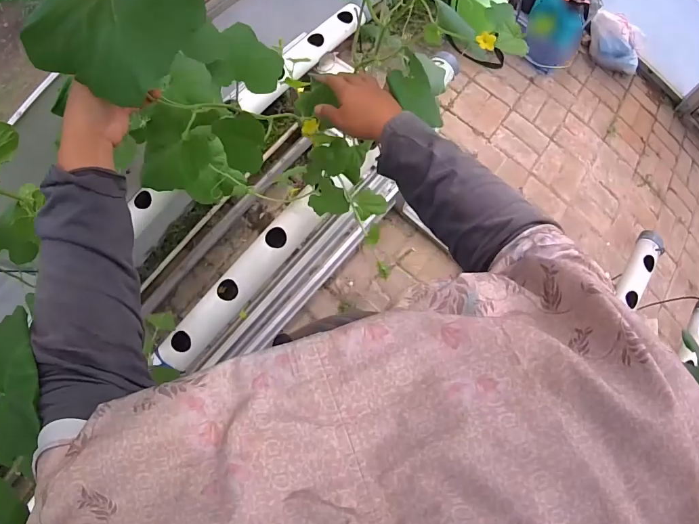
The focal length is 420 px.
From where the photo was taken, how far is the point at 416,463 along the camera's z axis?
0.666 feet

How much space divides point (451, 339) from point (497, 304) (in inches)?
2.11

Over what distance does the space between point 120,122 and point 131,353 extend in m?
0.224

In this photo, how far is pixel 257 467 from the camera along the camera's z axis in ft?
0.701

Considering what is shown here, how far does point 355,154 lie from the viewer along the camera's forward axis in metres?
0.762

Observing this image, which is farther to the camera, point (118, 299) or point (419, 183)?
point (419, 183)

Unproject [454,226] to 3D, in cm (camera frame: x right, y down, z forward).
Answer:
(10.7, -3.5, 41.5)

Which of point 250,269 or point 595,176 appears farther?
point 595,176

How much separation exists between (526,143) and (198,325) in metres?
1.337

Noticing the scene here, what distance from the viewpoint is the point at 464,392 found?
0.228 m

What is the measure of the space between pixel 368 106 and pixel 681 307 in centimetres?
169.1

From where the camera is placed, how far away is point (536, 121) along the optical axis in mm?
1502

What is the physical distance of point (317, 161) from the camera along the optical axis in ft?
2.104

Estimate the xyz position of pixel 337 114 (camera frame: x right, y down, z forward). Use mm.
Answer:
(-14, -186, 504)

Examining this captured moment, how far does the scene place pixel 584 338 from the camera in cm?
23.5

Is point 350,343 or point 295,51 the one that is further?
point 295,51

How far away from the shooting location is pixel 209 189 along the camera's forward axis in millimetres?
826

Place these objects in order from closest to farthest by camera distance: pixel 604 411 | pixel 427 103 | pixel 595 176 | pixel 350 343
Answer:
pixel 604 411
pixel 350 343
pixel 427 103
pixel 595 176

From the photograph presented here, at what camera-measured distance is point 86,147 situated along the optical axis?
0.298 metres

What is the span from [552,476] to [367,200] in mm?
624

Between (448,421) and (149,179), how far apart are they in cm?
40.9

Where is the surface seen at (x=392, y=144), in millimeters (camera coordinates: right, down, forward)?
(49, -131, 456)

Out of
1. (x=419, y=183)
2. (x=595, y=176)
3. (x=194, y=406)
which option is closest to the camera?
(x=194, y=406)
